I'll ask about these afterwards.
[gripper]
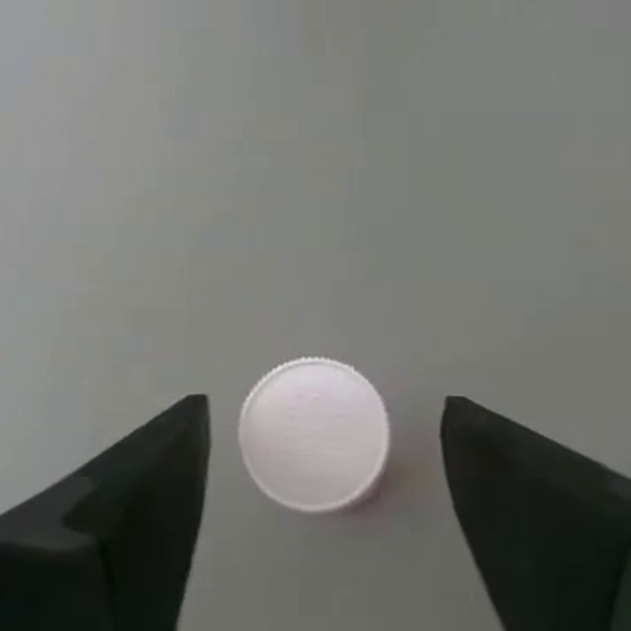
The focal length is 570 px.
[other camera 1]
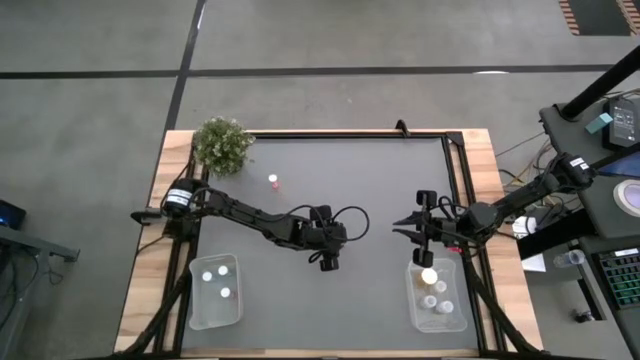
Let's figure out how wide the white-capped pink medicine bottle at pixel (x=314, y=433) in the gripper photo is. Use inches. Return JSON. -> {"result_in": 1.0}
